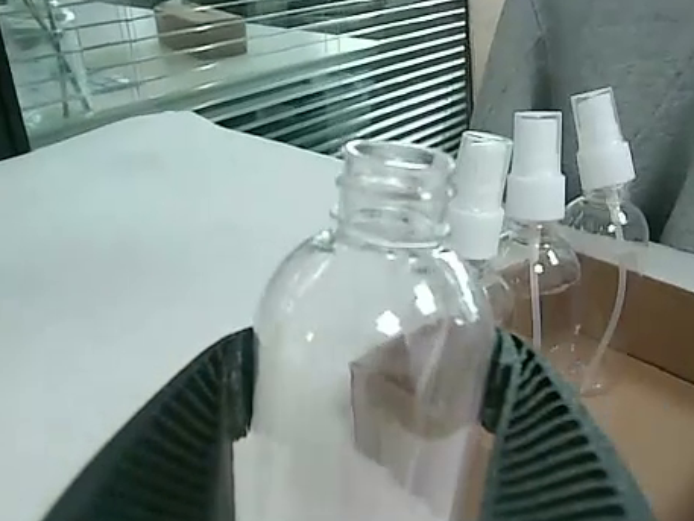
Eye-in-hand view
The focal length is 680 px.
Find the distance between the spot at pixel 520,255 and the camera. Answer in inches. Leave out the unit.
10.5
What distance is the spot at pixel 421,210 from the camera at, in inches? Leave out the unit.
4.7
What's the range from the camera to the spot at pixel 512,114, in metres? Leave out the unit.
0.564
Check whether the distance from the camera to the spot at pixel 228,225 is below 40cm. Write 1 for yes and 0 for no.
0
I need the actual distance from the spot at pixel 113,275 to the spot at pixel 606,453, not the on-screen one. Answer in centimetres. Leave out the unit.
43.9
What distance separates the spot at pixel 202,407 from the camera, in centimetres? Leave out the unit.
10.3
